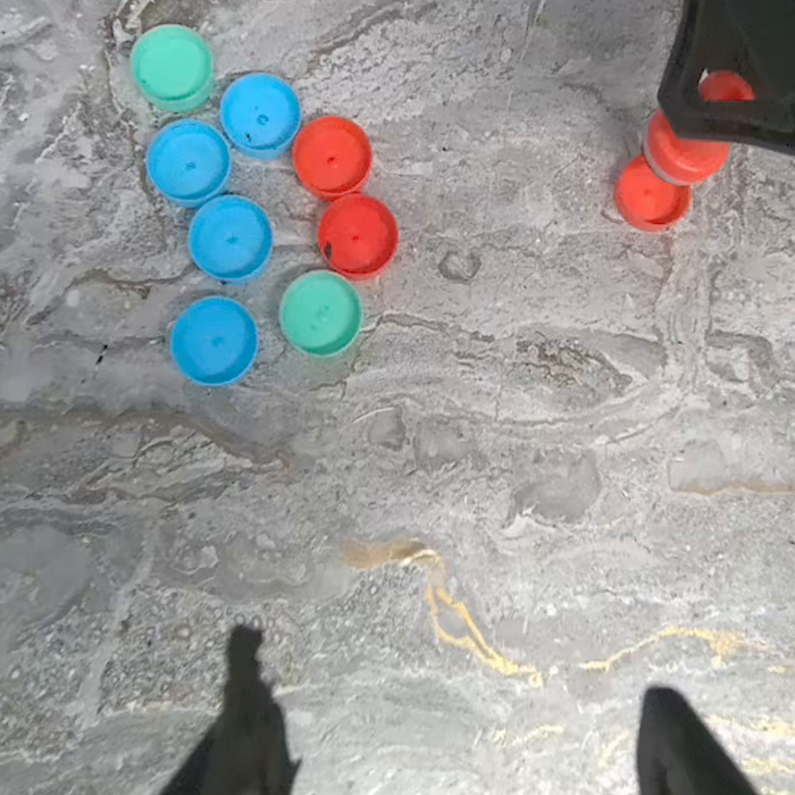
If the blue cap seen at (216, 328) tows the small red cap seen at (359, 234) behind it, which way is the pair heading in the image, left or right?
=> left
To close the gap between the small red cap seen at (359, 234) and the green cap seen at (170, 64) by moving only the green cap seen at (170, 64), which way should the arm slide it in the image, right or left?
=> right
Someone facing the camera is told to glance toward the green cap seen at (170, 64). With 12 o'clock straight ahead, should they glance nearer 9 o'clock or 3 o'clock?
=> 3 o'clock
